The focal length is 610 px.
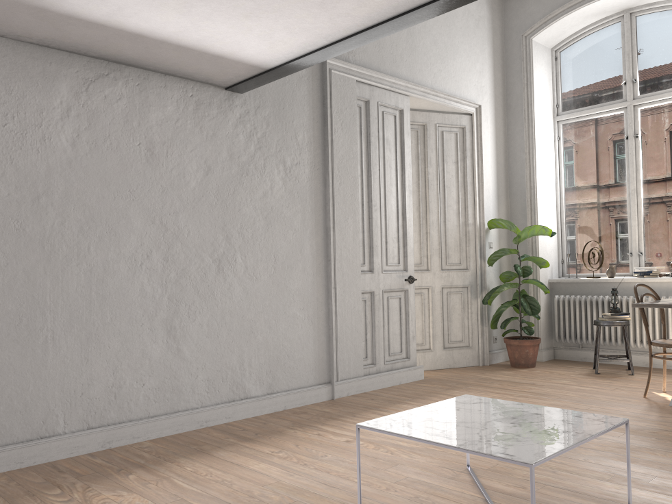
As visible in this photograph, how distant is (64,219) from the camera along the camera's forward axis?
370cm

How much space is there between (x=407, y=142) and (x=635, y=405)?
309 centimetres

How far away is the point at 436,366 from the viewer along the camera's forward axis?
6.53 metres

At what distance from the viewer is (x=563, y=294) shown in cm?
705

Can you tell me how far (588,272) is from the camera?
7.08 meters

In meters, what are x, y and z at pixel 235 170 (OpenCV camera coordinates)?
(-0.75, -0.61, 4.58)

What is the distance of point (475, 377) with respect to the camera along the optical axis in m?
6.00

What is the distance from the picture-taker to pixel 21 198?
3.54m

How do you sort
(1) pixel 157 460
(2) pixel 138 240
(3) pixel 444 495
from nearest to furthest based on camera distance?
(3) pixel 444 495 → (1) pixel 157 460 → (2) pixel 138 240

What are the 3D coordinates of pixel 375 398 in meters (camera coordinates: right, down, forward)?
(0.34, 1.24, 5.13)

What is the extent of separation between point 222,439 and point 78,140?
2.10m

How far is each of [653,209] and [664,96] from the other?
47.0 inches

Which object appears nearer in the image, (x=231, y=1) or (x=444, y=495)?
(x=444, y=495)

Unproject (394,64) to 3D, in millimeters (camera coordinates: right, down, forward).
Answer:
(572, -1823, 5914)

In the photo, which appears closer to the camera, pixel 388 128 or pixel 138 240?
pixel 138 240

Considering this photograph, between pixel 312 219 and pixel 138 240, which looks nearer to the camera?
pixel 138 240

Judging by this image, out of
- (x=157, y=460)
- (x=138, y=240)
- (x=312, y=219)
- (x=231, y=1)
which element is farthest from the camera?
(x=312, y=219)

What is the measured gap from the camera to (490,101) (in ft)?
23.2

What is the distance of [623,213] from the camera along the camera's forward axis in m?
6.81

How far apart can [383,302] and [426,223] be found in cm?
131

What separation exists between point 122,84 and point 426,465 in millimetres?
3027

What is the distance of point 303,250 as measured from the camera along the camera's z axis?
5.00 meters

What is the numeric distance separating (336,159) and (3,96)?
264 centimetres
